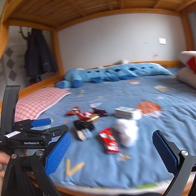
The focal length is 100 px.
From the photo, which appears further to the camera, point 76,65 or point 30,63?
point 76,65

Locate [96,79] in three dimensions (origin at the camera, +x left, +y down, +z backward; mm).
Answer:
(15, -233, -1270)

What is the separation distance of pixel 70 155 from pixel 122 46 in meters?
1.376

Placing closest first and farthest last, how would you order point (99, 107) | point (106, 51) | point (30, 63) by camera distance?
point (99, 107) → point (30, 63) → point (106, 51)

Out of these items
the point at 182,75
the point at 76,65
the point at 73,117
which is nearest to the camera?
the point at 73,117

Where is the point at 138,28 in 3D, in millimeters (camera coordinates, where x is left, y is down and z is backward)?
(-525, -985, -1095)

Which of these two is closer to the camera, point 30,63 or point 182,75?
point 182,75

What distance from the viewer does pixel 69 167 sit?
0.824 feet

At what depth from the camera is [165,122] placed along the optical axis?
12.95 inches

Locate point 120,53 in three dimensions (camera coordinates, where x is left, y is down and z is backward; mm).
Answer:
(-295, -617, -1287)

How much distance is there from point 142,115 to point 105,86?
2.177 ft

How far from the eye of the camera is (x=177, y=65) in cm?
109.5

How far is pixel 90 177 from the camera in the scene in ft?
0.699

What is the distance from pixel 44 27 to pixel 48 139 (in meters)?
1.555

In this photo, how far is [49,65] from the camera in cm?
118.4

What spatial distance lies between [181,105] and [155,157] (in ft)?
1.085

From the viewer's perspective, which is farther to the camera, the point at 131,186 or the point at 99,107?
the point at 99,107

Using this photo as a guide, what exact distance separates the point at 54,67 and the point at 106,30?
2.891 ft

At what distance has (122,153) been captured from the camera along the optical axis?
268 millimetres

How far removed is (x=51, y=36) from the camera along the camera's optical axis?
1.275 metres

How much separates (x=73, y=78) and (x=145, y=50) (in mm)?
1041

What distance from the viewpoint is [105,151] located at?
28.6 cm

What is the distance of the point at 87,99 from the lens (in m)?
0.800
